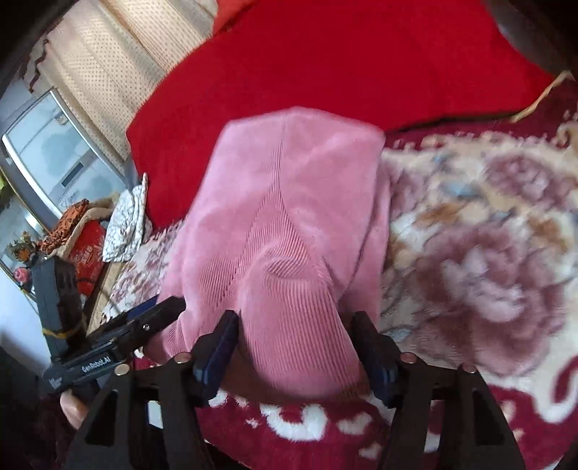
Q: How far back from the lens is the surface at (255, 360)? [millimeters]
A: 96 millimeters
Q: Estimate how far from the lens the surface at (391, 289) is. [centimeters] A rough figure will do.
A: 16 centimeters
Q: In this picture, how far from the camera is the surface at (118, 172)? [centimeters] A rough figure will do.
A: 103 centimeters
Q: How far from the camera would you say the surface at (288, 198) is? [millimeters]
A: 153 millimeters
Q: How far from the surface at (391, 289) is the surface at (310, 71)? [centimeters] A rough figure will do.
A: 46 centimeters
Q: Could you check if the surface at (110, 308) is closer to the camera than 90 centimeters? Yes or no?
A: yes
